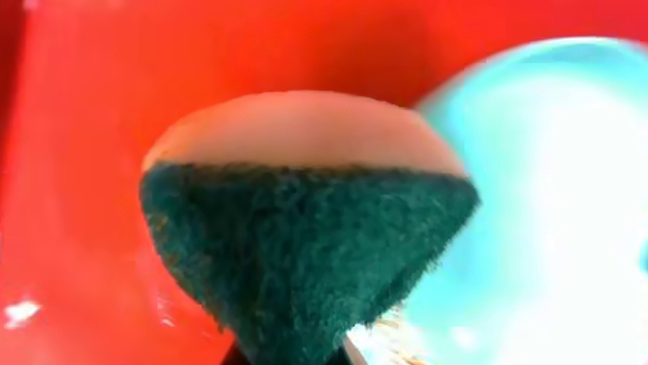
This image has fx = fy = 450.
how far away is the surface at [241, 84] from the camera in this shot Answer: 0.131 metres
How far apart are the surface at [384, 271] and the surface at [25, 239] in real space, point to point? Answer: 0.107 metres
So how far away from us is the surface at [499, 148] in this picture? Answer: 0.176 metres
